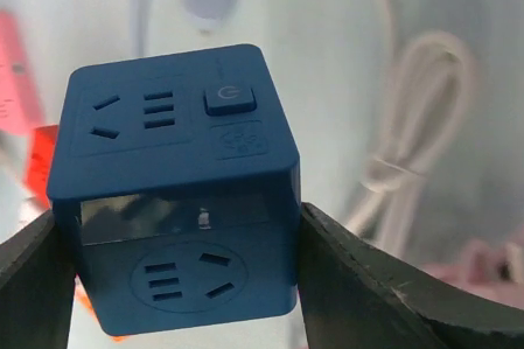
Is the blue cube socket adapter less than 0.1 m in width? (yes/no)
Yes
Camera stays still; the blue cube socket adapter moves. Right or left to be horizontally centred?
Right
